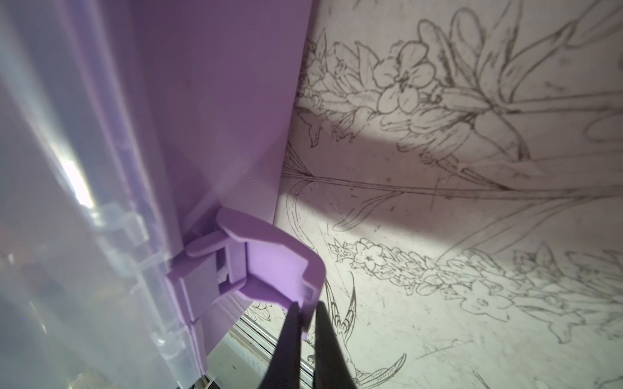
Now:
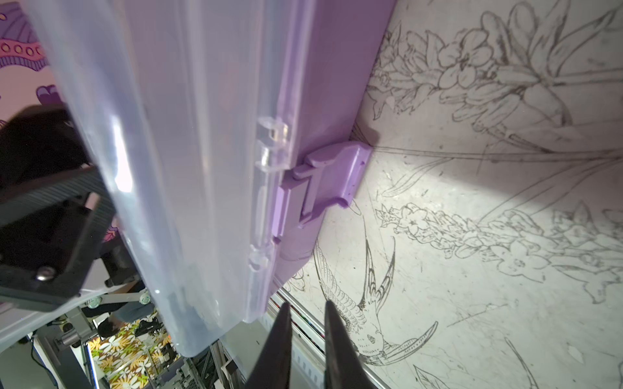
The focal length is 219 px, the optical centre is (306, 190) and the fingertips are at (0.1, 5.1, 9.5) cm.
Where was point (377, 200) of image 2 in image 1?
[328, 234]
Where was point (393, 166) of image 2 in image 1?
[340, 199]
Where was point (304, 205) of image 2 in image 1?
[228, 274]
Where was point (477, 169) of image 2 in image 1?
[430, 204]
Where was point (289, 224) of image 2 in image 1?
[203, 302]
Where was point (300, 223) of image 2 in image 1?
[226, 293]
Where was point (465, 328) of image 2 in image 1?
[434, 361]
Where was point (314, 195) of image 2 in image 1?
[242, 260]
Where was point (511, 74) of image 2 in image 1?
[458, 98]
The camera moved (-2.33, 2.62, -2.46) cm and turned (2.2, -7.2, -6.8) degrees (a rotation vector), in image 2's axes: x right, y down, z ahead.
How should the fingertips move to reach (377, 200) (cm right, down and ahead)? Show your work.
Match in image 1: (328, 234)
Lens distortion: small
With the camera's turn undone = (328, 234) rotated by (-2.2, 7.2, 6.8) degrees = (350, 248)
Disparity in y = 248 - 200 = 48 px
Pixels from centre = 248 - 190 = 58 px
Depth = (focal length · move down - pixels from centre · move ahead) / disparity = (219 · 2.62 - 58 · (-2.46)) / 48 = (573.78 - (-142.68)) / 48 = 716.46 / 48 = 14.9 cm
Right of the camera = (x - centre x) · depth / focal length = (377 - 306) · 14.9 / 219 = 4.8 cm
Down from the camera = (y - centre y) · depth / focal length = (200 - 190) · 14.9 / 219 = 0.7 cm
Offset = (right, down, depth) - fingertips = (4.8, 0.7, 14.9) - (0.1, 5.1, 9.5) = (4.7, -4.4, 5.4) cm
Between the fingers? no
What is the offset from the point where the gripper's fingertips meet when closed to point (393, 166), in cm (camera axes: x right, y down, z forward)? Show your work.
Match in image 1: (340, 199)
Lens distortion: small
With the camera's turn undone = (340, 199) rotated by (-2.2, 7.2, 6.8) degrees = (367, 214)
Disparity in y = 214 - 166 = 48 px
Pixels from centre = 214 - 190 = 24 px
Depth = (focal length · move down - pixels from centre · move ahead) / disparity = (219 · 2.62 - 24 · (-2.46)) / 48 = (573.78 - (-59.04)) / 48 = 632.82 / 48 = 13.2 cm
Right of the camera = (x - centre x) · depth / focal length = (393 - 306) · 13.2 / 219 = 5.2 cm
Down from the camera = (y - centre y) · depth / focal length = (166 - 190) · 13.2 / 219 = -1.4 cm
Offset = (right, down, depth) - fingertips = (5.2, -1.4, 13.2) - (0.1, 5.1, 9.5) = (5.1, -6.5, 3.7) cm
Between the fingers? no
